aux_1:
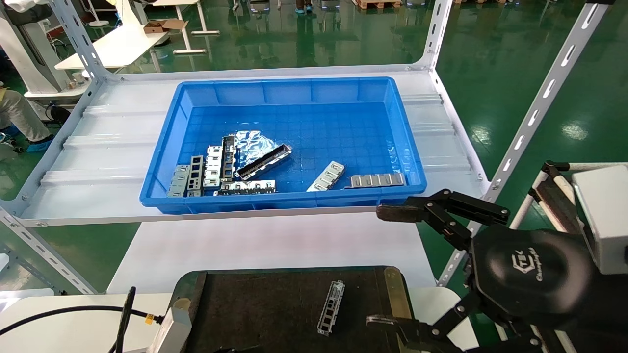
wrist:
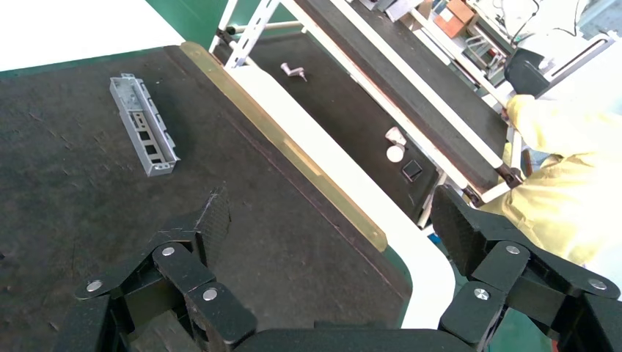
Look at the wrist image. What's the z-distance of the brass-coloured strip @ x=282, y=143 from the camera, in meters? 0.479
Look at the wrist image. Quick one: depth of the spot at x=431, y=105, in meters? 1.004
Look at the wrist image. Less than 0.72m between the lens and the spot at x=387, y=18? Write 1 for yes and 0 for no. 0
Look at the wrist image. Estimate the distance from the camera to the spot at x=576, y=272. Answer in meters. 0.096
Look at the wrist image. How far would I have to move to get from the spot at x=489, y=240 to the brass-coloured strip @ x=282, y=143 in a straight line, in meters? 0.390
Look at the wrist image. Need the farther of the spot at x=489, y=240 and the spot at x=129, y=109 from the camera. spot at x=129, y=109
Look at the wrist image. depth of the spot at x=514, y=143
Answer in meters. 1.143
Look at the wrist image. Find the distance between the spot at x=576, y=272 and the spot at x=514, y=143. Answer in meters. 1.244
